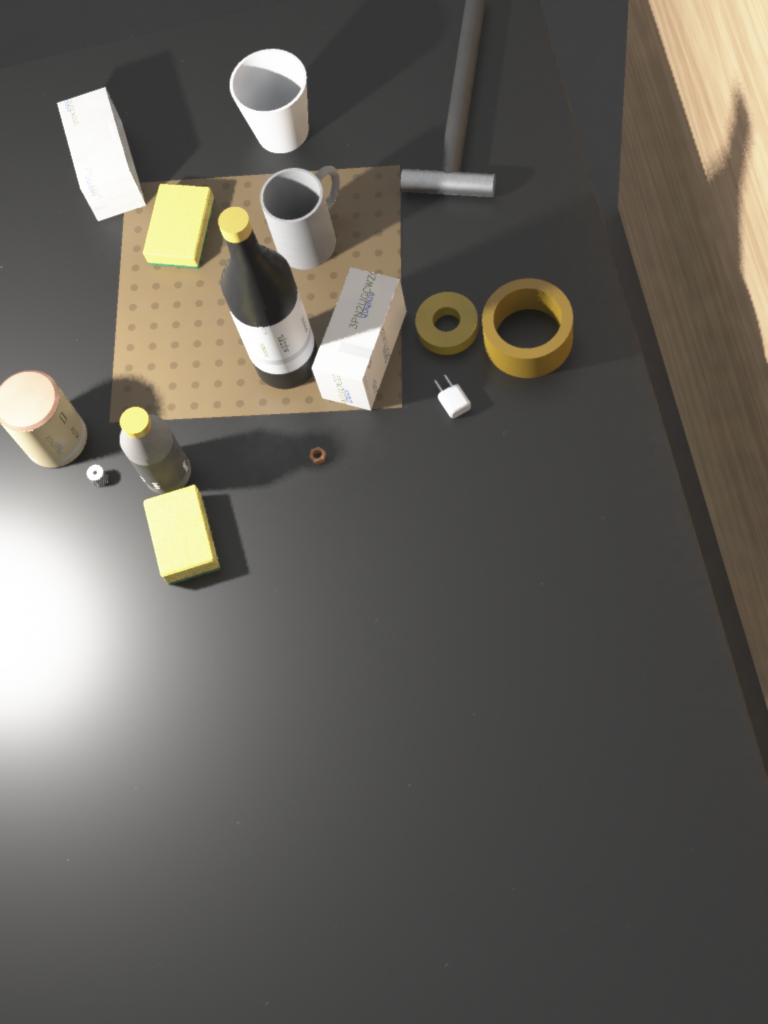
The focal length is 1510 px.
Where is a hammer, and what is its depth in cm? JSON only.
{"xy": [457, 123], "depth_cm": 181.5}
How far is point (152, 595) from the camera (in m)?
1.668
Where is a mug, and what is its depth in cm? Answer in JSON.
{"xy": [294, 202], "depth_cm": 178.2}
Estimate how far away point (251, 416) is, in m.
1.734
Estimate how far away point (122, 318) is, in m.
1.799
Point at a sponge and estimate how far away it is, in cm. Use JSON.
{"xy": [179, 226], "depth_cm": 180.4}
